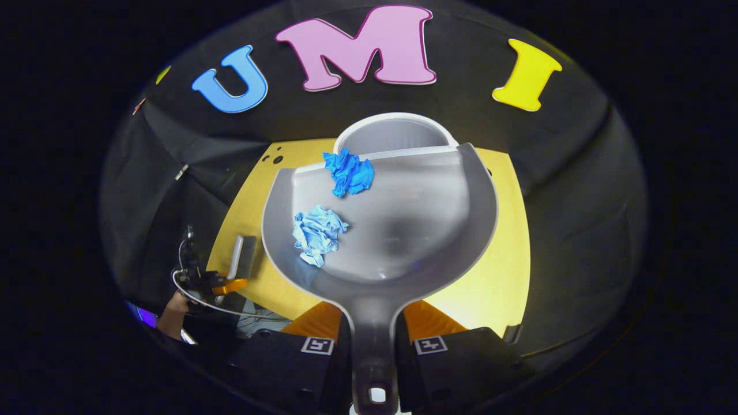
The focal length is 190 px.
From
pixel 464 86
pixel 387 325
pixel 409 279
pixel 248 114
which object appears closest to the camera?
pixel 387 325

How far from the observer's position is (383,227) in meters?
0.152

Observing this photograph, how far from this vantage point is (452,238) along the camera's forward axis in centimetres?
13.5

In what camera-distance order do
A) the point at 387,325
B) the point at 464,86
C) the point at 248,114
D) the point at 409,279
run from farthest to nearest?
the point at 248,114
the point at 464,86
the point at 409,279
the point at 387,325

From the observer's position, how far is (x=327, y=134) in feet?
1.917

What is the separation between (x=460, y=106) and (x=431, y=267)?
19.27 inches

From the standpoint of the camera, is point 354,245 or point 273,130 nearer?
point 354,245

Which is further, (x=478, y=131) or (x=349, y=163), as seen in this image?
(x=478, y=131)

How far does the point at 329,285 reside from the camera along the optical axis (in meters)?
0.128

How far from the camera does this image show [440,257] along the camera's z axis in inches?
5.12

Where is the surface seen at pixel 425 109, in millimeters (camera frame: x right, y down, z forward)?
(156, -325, 424)

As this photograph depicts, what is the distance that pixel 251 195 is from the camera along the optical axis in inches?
20.89

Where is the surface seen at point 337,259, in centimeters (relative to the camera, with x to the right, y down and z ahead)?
(-2.8, 4.5, 14.9)

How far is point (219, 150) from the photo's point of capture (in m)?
0.538

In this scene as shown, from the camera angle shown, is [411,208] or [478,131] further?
[478,131]

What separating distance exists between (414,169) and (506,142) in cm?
56.6

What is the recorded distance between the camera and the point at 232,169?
2.048 ft

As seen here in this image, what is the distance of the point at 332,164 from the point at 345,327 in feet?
0.488

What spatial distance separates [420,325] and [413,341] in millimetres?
20

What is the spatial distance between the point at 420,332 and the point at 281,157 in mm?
704

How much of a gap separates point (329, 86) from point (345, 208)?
42.4 centimetres

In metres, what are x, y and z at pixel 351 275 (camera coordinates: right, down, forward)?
(-0.015, 0.058, 0.141)

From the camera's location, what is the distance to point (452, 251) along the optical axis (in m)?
0.127
